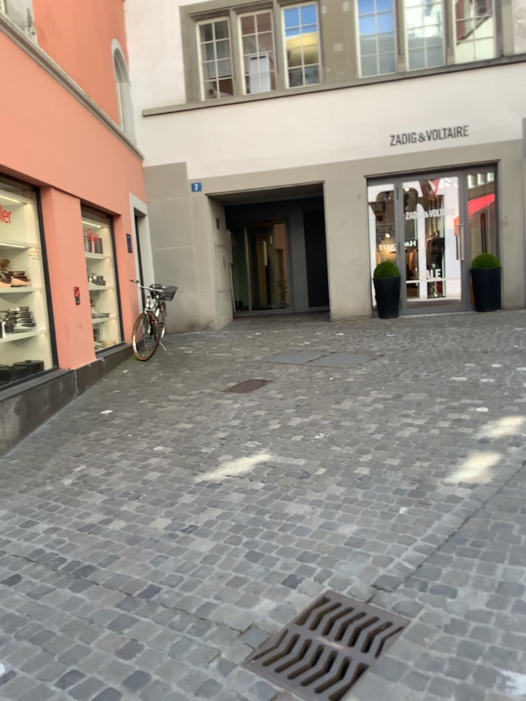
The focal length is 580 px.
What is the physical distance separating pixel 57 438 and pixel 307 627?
3215 mm

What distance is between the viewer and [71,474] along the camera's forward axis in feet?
13.1

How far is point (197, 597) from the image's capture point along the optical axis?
2.42 m

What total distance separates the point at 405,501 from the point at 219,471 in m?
1.26

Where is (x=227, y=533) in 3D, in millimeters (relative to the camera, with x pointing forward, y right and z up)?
(2939, -186, -939)

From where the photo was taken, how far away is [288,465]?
3.76 metres

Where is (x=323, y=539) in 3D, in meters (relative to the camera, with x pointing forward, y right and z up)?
(2.79, 0.28, -0.92)

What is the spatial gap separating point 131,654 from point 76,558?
87cm

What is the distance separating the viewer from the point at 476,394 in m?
4.86

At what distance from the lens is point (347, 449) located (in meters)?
3.93

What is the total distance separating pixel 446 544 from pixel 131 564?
1.46m

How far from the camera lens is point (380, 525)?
2.85 m

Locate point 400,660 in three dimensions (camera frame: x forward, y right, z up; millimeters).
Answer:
(1947, 455, -1044)

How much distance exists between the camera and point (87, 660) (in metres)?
2.08

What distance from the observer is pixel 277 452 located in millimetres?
4023

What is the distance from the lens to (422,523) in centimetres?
283

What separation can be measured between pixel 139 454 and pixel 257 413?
44.1 inches
